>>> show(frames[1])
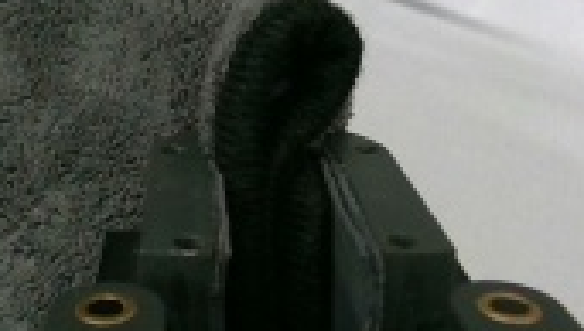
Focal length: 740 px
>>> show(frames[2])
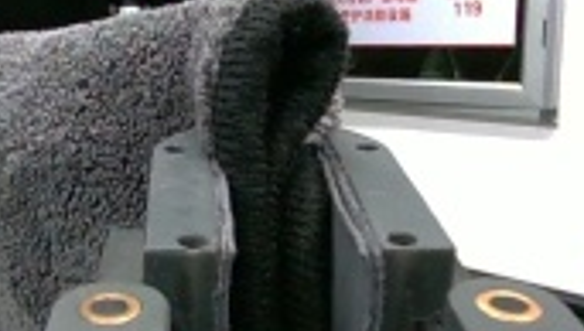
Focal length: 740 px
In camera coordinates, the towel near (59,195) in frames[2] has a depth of 5.3in.
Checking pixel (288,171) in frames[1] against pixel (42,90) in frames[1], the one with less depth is pixel (288,171) in frames[1].
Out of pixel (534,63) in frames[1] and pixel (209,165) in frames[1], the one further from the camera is pixel (534,63) in frames[1].
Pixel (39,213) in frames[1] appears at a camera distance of 6.0in.
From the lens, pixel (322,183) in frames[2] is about 3.8in away.
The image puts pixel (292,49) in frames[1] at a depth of 3.7in.
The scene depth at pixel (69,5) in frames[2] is 52.3in.
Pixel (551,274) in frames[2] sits 53.7in from the camera.
